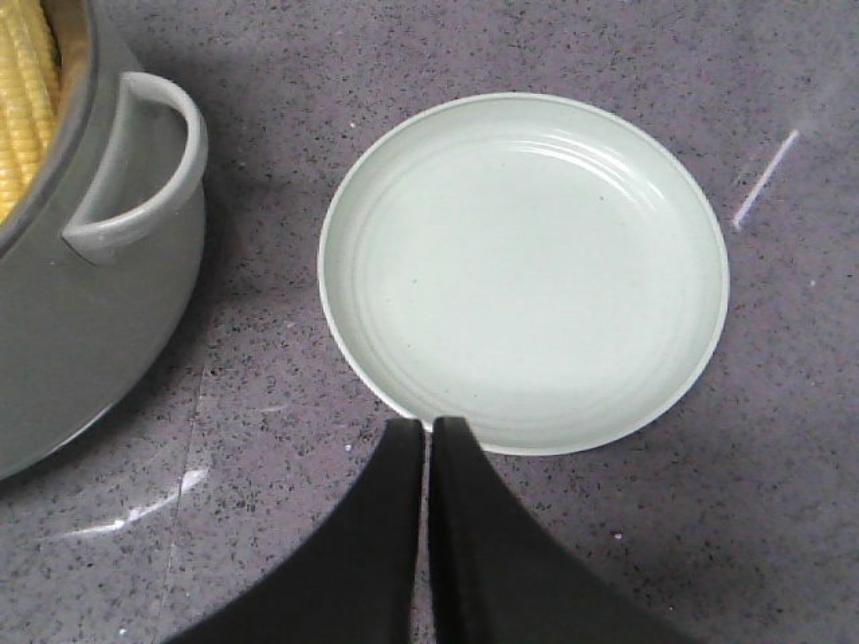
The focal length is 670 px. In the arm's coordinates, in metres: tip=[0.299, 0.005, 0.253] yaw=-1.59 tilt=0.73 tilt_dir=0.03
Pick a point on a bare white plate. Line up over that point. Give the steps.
Bare white plate: at (524, 260)
Going straight down, the gripper lands at: (439, 520)
Error right in the image ≈ 0.044 m
Error up in the image ≈ 0.127 m
Image right, in the arm's axes = (cos(yaw), sin(yaw)) = (cos(-1.59), sin(-1.59)) = (-0.019, -1.000)
Image up, in the arm's axes = (-sin(yaw), cos(yaw)) = (1.000, -0.019)
Move = error right × image right + error up × image up = 0.044 × (-0.019, -1.000) + 0.127 × (1.000, -0.019) = (0.126, -0.046) m
New position = tip + move = (0.299, 0.005) + (0.126, -0.046) = (0.425, -0.041) m
Length of the move = √(0.126² + (-0.046)²) = 0.134 m
Lined up to begin with (within 0.02 m)? 0.134 ≥ 0.02, so no
